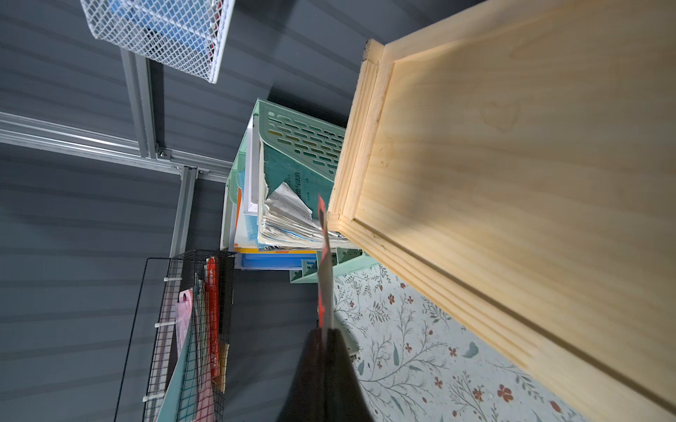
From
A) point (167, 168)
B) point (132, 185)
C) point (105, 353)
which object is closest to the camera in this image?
point (105, 353)

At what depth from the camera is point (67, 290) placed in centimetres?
46.5

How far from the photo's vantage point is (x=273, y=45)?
14.78 inches

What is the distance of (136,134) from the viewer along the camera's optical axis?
0.506 meters

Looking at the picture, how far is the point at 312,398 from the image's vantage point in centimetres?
6.0

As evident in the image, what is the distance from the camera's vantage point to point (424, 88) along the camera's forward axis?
0.185m

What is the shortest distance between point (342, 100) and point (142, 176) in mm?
518

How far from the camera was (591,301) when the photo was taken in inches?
3.81

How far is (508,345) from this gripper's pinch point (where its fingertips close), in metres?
0.093

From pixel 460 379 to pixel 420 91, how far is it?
36.6 cm

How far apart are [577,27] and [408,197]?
11.6cm

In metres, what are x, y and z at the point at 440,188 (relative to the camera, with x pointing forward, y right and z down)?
(0.160, 0.077, -0.011)

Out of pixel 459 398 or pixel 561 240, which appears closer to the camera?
pixel 561 240

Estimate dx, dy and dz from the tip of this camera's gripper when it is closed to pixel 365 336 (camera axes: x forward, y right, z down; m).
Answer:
(0.413, 0.081, 0.209)

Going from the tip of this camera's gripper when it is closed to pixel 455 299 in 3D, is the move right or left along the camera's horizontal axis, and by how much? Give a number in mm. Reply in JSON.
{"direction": "right", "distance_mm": 76}

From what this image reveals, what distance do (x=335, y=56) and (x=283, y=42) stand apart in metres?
0.086

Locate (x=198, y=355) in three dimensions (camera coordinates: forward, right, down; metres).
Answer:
(0.411, -0.225, 0.241)

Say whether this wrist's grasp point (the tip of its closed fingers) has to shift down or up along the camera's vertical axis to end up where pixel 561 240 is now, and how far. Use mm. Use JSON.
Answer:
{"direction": "up", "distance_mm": 36}

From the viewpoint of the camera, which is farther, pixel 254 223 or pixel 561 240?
pixel 254 223

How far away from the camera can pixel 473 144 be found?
0.146 m

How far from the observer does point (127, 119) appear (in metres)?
0.506

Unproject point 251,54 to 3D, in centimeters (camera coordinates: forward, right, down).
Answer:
(38.7, -12.4, -23.2)

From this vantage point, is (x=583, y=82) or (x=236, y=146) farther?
(x=236, y=146)

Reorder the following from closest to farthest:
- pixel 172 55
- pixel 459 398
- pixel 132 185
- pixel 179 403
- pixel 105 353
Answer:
1. pixel 172 55
2. pixel 459 398
3. pixel 179 403
4. pixel 105 353
5. pixel 132 185

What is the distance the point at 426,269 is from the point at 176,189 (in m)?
0.655

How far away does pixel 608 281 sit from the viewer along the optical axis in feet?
0.307

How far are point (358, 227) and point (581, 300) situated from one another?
150mm
